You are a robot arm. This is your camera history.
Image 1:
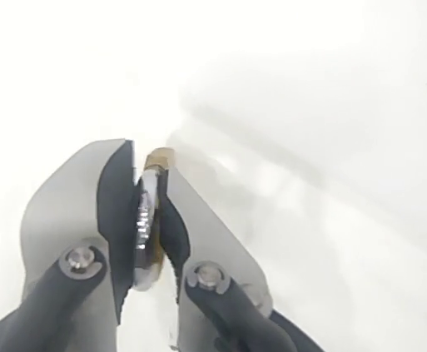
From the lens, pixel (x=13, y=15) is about 164 mm away.
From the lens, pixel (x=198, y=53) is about 159 mm away.
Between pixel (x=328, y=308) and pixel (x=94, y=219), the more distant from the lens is pixel (x=328, y=308).
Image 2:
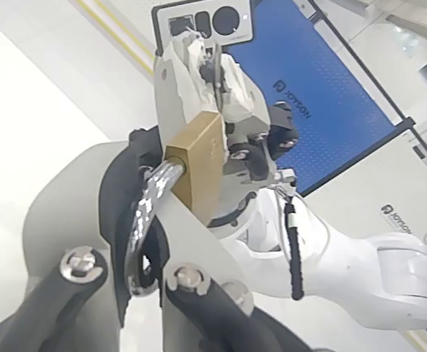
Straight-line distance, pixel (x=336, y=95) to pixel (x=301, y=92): 260 mm.
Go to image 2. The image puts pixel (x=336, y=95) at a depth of 3209 mm.
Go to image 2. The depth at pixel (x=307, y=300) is 2838 mm.
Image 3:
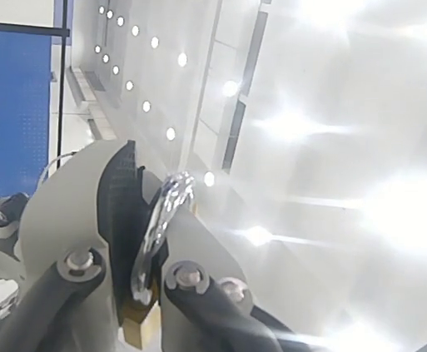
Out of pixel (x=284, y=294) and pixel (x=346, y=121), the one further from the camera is pixel (x=284, y=294).
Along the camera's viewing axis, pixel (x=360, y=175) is 5019 mm out.
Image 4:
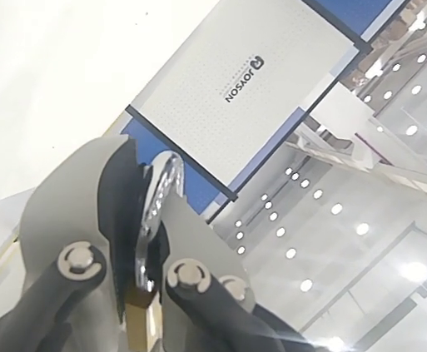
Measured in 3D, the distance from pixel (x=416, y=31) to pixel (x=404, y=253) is 3702 mm.
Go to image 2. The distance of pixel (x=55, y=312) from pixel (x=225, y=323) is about 37 mm.
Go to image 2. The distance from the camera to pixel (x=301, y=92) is 3210 mm.
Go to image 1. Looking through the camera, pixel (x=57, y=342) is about 72 mm away.
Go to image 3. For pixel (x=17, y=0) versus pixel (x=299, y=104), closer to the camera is pixel (x=17, y=0).
